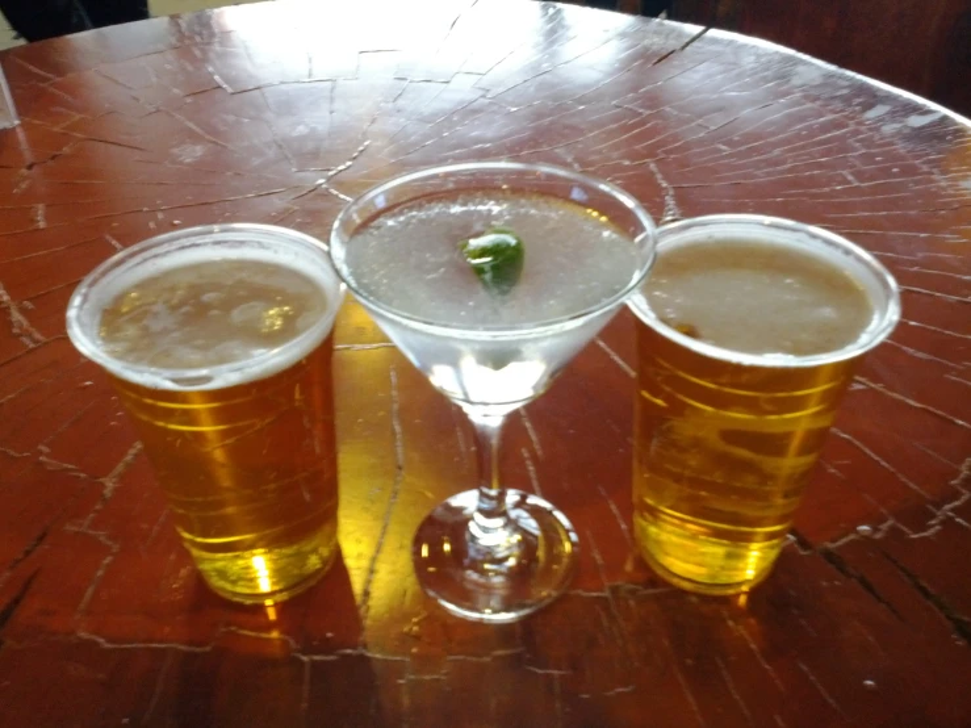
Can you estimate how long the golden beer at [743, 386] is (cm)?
13.3 cm
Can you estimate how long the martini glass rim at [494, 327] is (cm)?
10.6 cm
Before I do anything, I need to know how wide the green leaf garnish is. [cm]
1.9 cm
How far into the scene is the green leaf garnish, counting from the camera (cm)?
48.3 cm
